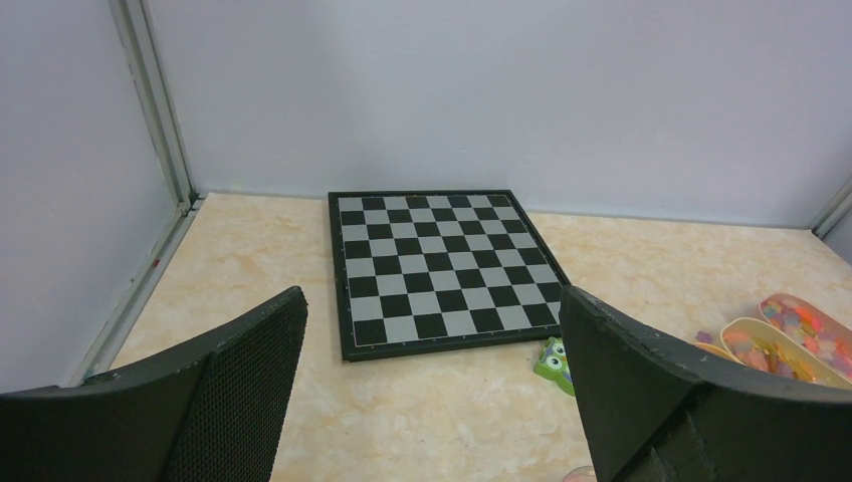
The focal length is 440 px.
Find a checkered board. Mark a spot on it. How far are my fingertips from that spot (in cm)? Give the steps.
Where the fingertips would meet: at (433, 297), depth ≈ 14.9 cm
Checkered board: at (451, 280), depth ≈ 57.6 cm
Ahead = object depth - fingertip depth = 57.6 - 14.9 = 42.7 cm
Right of the fingertips ≈ 2.4 cm
Down from the fingertips ≈ 3.3 cm
Distance = sqrt(ahead^2 + right^2 + down^2) = sqrt(42.7^2 + 2.4^2 + 3.3^2) = 42.9 cm
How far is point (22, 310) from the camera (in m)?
0.406
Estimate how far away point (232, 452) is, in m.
0.093
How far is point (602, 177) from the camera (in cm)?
76.5
